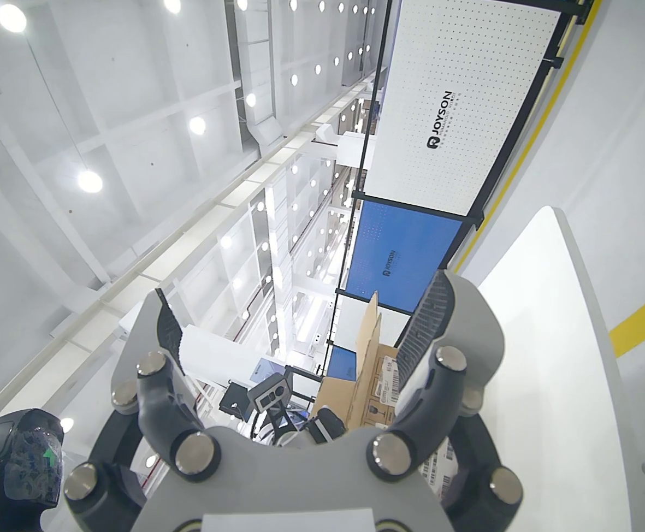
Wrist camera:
Is the point at (554, 289) nearer to the point the photo was taken from than the point at (468, 220)? Reply YES or NO. Answer: YES
Say whether the point at (489, 1) sits closer to the lens than the point at (538, 321) does. Reply YES or NO. Answer: NO
Is the point at (494, 120) farther from the camera than the point at (520, 359)? Reply YES or NO. Answer: YES
